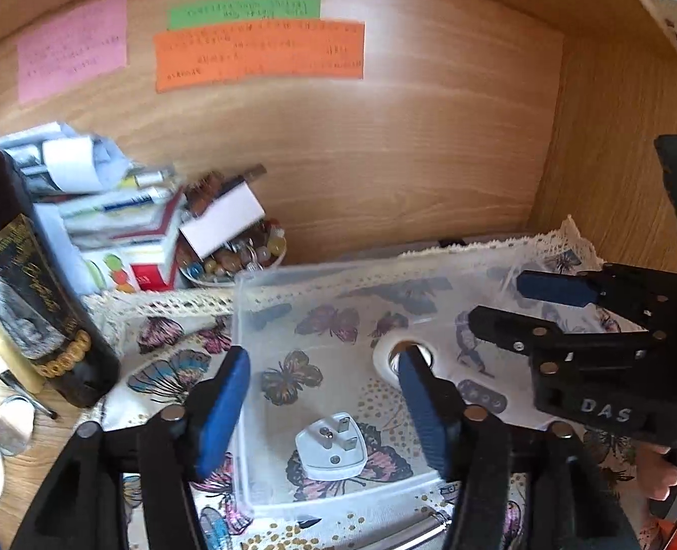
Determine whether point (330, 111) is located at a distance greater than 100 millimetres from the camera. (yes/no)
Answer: yes
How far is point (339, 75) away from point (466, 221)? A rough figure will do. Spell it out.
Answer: two hundred sixty-eight millimetres
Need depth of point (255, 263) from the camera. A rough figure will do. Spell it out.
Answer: two hundred sixty-six millimetres
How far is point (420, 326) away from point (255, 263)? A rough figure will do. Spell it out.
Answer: one hundred fifty-eight millimetres
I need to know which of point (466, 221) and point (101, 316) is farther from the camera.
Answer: point (466, 221)
